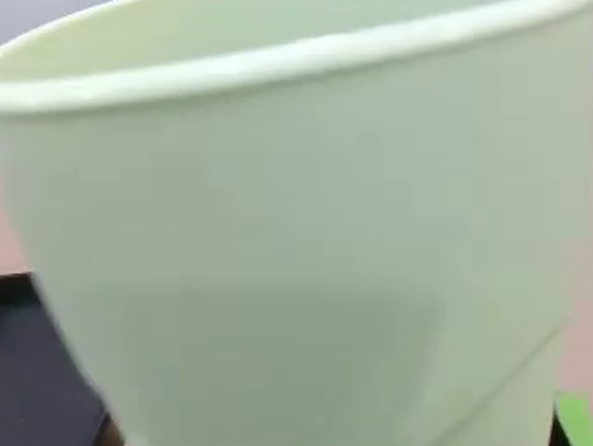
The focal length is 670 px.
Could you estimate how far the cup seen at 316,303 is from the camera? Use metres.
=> 0.062 metres
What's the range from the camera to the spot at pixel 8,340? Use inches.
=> 12.7 inches
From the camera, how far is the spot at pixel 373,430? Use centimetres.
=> 7.2 centimetres
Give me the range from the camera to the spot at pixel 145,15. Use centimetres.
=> 10.5 centimetres
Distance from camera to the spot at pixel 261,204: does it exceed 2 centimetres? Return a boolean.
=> true
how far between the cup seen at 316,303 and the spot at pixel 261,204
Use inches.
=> 0.4 inches
